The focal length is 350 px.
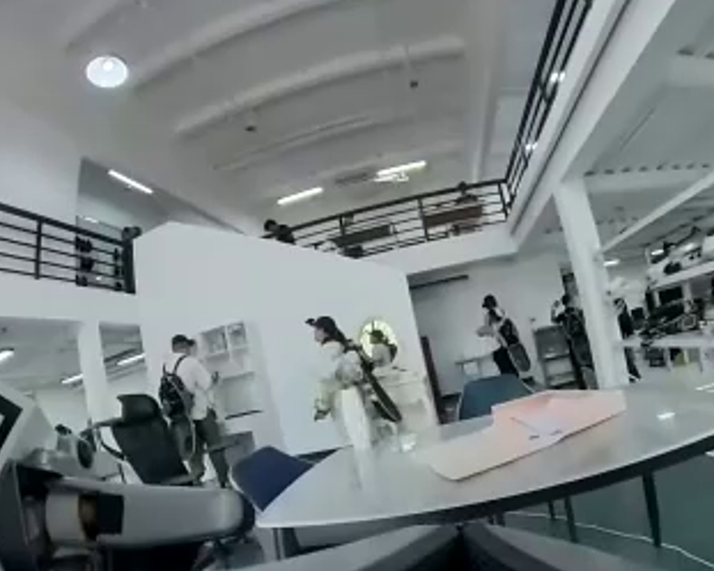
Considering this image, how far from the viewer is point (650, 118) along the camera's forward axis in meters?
2.27

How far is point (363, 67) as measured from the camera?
20.044ft

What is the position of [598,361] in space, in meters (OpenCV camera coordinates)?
(2.187, 0.637, 2.612)

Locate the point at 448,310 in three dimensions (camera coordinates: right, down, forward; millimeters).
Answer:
(1626, 427, 6107)

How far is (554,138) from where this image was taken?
9.099 ft

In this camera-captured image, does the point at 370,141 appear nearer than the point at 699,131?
No

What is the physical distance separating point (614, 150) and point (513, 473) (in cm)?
368.2

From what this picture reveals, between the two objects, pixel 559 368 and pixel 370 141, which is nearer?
pixel 559 368

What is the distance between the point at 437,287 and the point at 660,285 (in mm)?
4588

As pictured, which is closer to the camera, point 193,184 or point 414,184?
point 193,184

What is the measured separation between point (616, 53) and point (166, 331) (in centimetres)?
580.9

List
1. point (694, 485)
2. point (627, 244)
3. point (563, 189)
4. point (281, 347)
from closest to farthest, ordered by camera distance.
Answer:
point (694, 485)
point (627, 244)
point (563, 189)
point (281, 347)

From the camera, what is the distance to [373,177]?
9.09 metres

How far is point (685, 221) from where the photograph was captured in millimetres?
1870

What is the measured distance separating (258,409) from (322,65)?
5808 millimetres

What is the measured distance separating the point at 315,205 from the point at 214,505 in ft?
32.04

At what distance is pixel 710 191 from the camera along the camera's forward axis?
127.8cm

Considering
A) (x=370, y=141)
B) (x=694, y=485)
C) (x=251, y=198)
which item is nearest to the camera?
(x=694, y=485)

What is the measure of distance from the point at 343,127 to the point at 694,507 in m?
8.33

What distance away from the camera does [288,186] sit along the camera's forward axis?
9520 mm

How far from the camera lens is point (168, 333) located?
16.467 ft

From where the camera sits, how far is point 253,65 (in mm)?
5889

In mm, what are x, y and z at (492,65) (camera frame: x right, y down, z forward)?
(1780, -3386, 4681)
